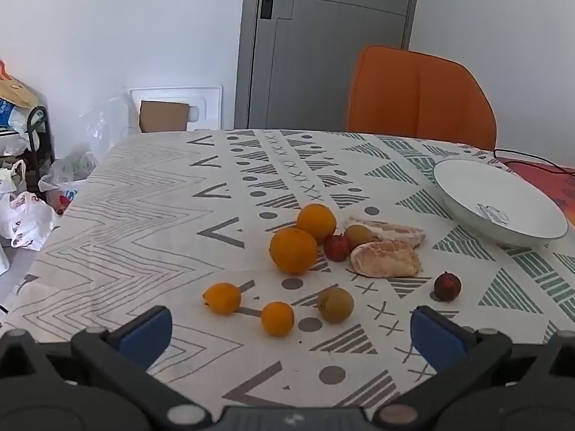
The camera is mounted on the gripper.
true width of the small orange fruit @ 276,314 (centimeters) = 2.3
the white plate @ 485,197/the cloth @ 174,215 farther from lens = white plate
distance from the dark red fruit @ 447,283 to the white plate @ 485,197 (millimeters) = 244
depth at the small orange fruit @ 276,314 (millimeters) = 247
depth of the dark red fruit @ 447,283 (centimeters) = 29.6
